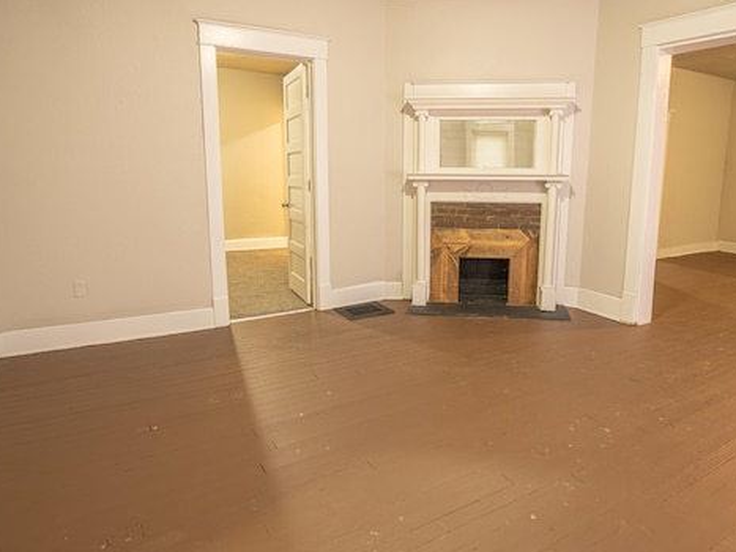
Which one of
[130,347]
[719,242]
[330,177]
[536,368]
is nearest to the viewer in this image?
[536,368]

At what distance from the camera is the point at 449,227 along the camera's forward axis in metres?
4.53

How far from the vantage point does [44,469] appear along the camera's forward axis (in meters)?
2.31

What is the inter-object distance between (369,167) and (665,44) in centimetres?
260

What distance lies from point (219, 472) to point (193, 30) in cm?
311

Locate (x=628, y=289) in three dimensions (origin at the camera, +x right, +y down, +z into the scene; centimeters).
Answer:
(221, 11, 405)

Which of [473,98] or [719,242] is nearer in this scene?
[473,98]

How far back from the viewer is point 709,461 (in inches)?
83.5

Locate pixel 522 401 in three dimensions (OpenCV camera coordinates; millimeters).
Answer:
(867, 697, 2739)

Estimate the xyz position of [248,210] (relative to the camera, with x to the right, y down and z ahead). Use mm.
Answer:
(-1850, -1038, 8049)

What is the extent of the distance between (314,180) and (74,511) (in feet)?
9.97

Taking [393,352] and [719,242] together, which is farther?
[719,242]

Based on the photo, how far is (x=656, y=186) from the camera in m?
3.89

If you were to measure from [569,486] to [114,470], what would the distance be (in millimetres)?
1911

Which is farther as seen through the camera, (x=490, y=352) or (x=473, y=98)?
(x=473, y=98)

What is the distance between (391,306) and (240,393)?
197 centimetres

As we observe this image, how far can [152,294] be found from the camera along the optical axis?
13.0ft

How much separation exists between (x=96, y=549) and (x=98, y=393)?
139 centimetres

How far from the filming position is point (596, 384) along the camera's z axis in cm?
294

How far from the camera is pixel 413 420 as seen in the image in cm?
259

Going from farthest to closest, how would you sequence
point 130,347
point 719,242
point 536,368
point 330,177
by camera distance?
1. point 719,242
2. point 330,177
3. point 130,347
4. point 536,368

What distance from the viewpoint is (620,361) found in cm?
326

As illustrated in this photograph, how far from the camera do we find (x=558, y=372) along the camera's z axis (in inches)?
122
